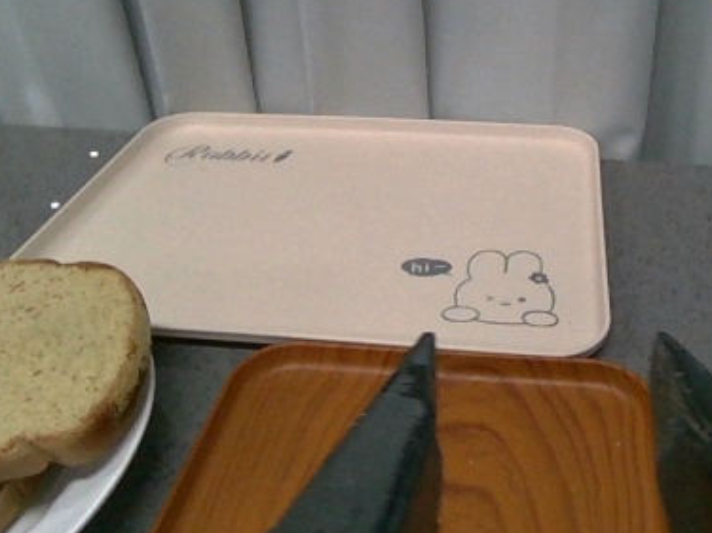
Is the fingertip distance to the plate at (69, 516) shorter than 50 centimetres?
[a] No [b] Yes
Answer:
[b] Yes
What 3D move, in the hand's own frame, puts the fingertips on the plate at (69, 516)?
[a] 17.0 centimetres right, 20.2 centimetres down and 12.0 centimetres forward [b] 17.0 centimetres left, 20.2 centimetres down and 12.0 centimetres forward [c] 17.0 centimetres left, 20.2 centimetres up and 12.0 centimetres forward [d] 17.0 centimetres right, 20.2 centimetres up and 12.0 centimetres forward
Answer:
[b] 17.0 centimetres left, 20.2 centimetres down and 12.0 centimetres forward
